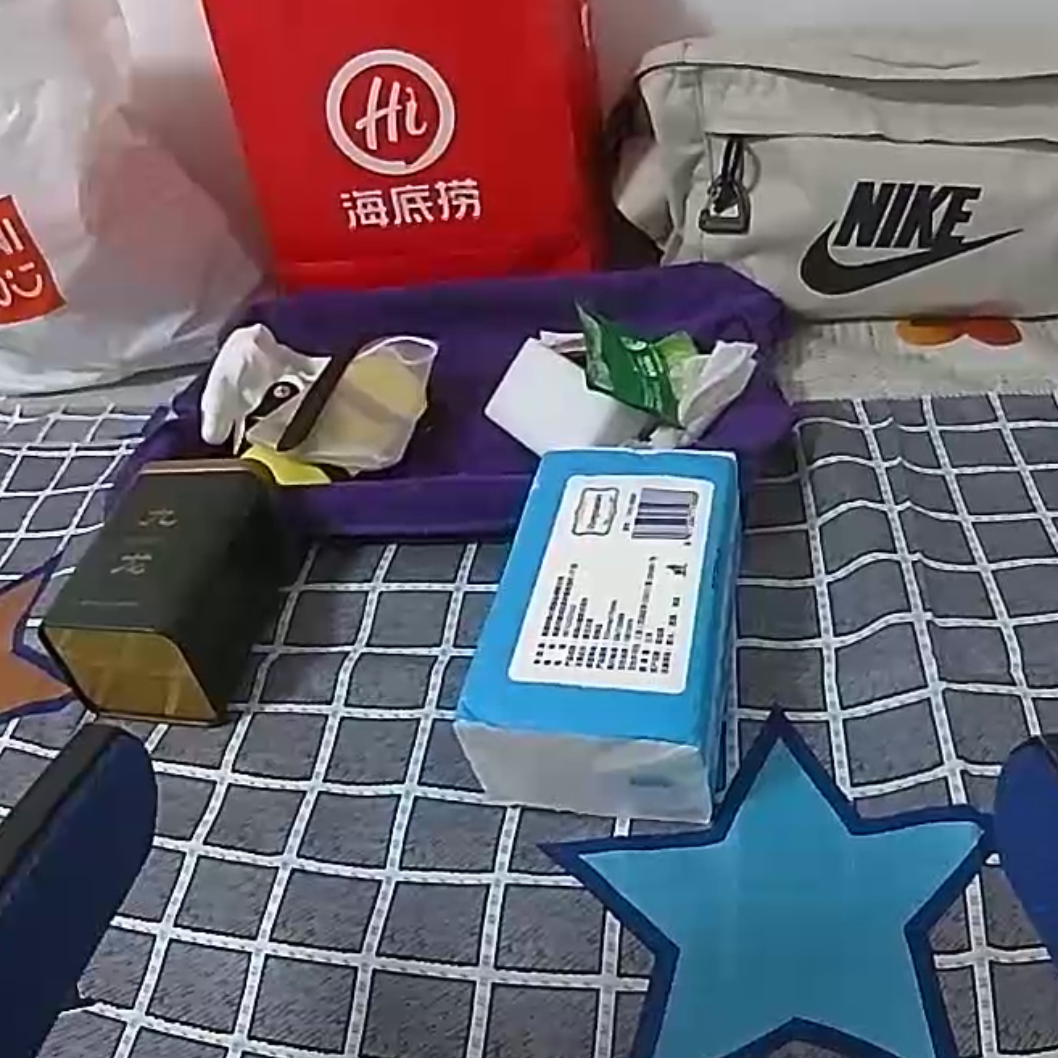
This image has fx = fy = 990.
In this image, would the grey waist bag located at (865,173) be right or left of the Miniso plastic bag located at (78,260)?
Right
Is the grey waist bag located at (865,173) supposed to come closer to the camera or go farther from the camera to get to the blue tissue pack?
Closer
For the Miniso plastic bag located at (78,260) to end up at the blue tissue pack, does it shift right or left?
Right
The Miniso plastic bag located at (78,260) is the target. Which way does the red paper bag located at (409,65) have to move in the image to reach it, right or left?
Left
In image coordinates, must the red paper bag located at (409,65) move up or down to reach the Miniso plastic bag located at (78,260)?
Down
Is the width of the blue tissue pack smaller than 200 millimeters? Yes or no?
Yes
